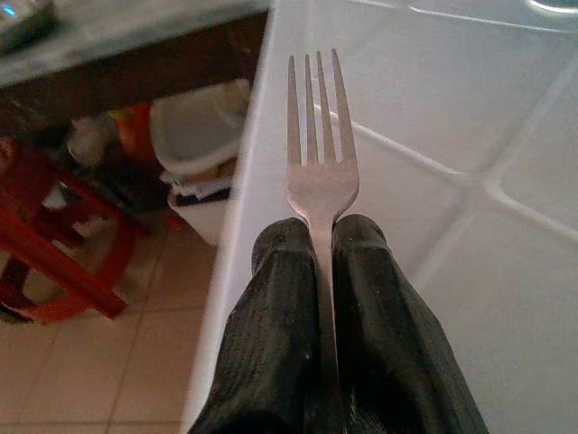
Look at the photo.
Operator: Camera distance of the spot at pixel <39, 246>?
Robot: 0.847 metres
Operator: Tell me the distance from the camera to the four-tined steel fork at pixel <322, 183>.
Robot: 0.111 metres
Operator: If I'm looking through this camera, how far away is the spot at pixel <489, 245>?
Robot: 0.109 metres
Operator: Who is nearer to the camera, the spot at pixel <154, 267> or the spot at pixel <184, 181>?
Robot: The spot at pixel <184, 181>
